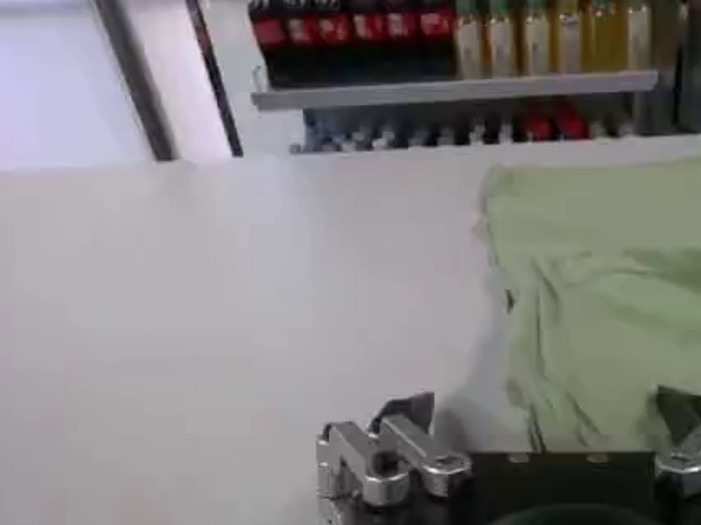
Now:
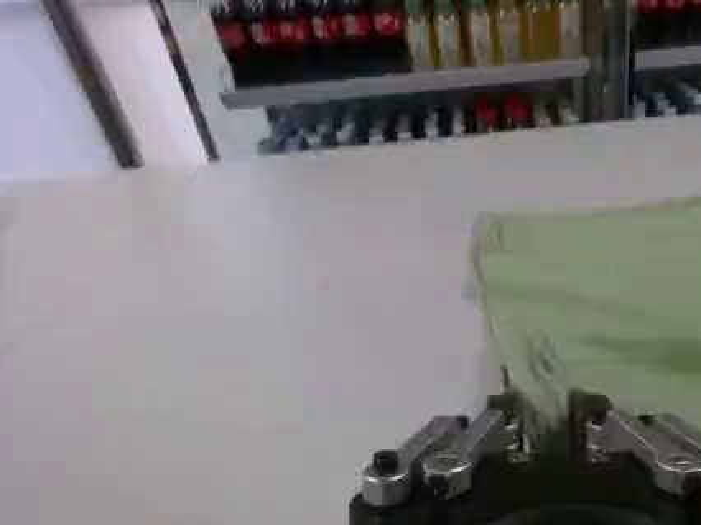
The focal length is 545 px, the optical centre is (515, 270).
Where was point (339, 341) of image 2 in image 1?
[293, 450]
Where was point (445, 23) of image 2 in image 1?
[498, 26]
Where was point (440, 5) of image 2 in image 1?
[494, 6]
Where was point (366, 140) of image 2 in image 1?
[404, 147]
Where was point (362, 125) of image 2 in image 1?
[402, 135]
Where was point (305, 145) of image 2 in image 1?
[338, 149]
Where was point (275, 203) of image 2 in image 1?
[263, 214]
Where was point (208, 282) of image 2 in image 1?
[135, 323]
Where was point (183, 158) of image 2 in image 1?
[220, 163]
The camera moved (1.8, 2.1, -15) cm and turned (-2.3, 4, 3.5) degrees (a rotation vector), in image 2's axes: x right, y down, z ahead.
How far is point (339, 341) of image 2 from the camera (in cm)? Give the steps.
Same point in image 1: (293, 450)
Lens distortion: small
With the camera's turn undone = (293, 450) rotated by (2.3, -4, -3.5) degrees = (262, 446)
Parallax in y = 446 - 341 = 105 px
Pixels from centre = 446 - 270 = 176 px
Depth = (focal length · move down - pixels from centre · move ahead) / parallax = (545 · 2.1 - 176 · (-15)) / 105 = (1144.5 - (-2640)) / 105 = 3784.5 / 105 = 36.0 cm
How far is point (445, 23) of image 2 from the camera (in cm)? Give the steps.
Same point in image 1: (498, 26)
Lens distortion: small
With the camera's turn undone = (498, 26) rotated by (2.3, -4, -3.5) degrees = (443, 0)
Parallax in y = 0 - 23 = -23 px
Pixels from centre = 0 - 270 = -270 px
Depth = (focal length · move down - pixels from centre · move ahead) / parallax = (545 · 2.1 - (-270) · (-15)) / (-23) = (1144.5 - 4050) / (-23) = -2905.5 / (-23) = 126.3 cm
